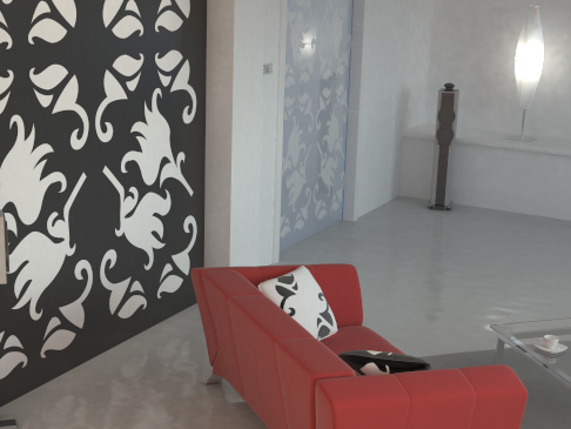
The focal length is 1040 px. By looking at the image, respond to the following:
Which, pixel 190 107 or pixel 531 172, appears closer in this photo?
pixel 190 107

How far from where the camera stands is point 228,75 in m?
6.69

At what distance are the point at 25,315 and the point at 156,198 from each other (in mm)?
1289

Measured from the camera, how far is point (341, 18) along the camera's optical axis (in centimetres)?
872

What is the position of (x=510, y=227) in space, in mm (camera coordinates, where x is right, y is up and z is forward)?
(2012, -117, 9292)

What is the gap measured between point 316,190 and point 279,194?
3.04ft

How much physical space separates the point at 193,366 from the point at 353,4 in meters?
4.07

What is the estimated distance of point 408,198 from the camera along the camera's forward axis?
10.3 metres

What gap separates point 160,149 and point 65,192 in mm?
917

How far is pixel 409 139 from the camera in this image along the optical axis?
10175mm

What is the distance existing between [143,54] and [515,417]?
308cm

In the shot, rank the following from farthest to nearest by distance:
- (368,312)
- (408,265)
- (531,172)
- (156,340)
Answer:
(531,172) → (408,265) → (368,312) → (156,340)

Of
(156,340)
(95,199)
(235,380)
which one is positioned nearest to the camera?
(235,380)

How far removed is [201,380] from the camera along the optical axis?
19.0ft

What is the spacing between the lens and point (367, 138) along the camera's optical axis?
30.7 feet

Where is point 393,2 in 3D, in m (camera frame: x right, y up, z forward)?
(0.97, 1.90, 9.44)

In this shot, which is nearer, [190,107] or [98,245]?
[98,245]

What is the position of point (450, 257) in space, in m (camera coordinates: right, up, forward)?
(1.32, -0.35, 8.30)

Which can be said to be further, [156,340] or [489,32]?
[489,32]

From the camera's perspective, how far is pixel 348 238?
8.78 m

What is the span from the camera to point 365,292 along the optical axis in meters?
7.41

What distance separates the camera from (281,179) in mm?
7901

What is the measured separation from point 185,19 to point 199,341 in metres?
1.98
